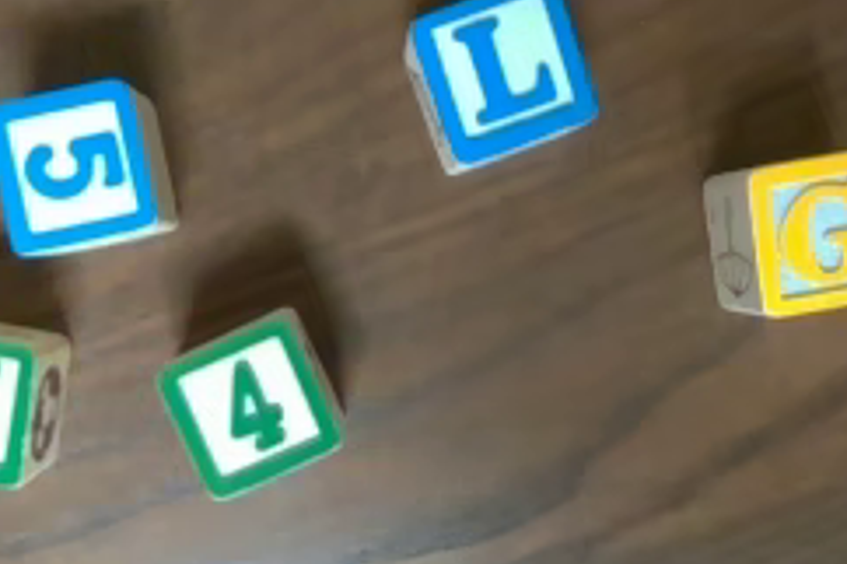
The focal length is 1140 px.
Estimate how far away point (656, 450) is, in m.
0.265
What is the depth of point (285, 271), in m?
0.259
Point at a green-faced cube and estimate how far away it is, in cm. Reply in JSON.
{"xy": [246, 397], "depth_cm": 23.3}
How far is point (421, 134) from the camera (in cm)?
25.4
